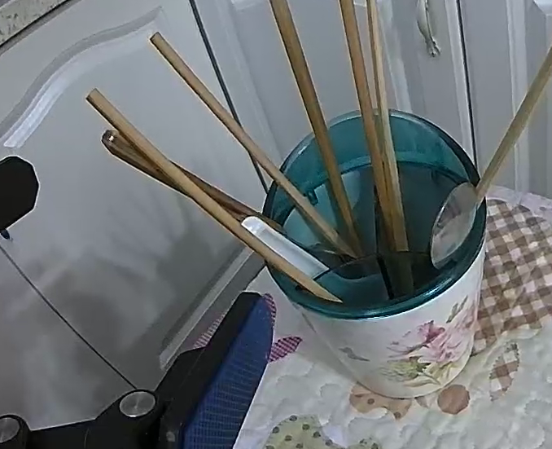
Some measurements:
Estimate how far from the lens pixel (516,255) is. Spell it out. Thirty-four centimetres
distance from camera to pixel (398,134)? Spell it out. Twenty-eight centimetres
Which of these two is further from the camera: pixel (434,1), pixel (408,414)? Pixel (434,1)
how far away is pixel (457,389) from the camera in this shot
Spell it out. Twenty-nine centimetres
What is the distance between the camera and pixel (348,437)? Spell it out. Thirty centimetres
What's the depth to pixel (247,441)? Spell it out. Thirty-two centimetres
